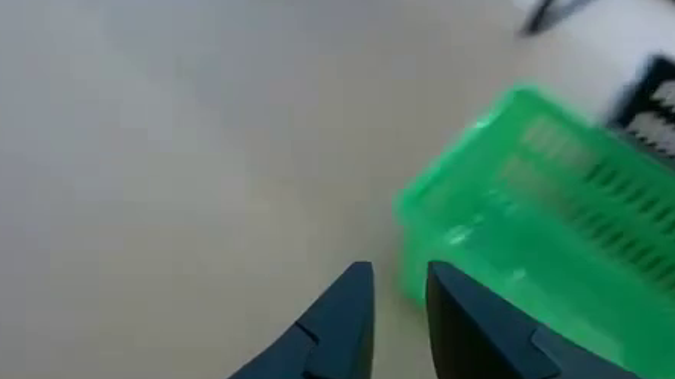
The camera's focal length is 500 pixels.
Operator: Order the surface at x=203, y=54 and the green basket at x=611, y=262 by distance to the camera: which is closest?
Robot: That would be the green basket at x=611, y=262.
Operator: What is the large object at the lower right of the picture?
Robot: A green plastic basket
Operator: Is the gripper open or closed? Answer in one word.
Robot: Open
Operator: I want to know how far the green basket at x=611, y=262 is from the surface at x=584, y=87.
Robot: Roughly 151 millimetres in a straight line.
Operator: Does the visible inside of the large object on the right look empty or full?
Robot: The part of it in view looks empty.
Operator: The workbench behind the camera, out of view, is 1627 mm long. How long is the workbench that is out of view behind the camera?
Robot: 1627 mm
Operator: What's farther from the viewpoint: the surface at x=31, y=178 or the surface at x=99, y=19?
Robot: The surface at x=99, y=19, it's more distant.
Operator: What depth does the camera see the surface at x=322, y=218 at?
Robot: The surface at x=322, y=218 sits about 241 millimetres away.
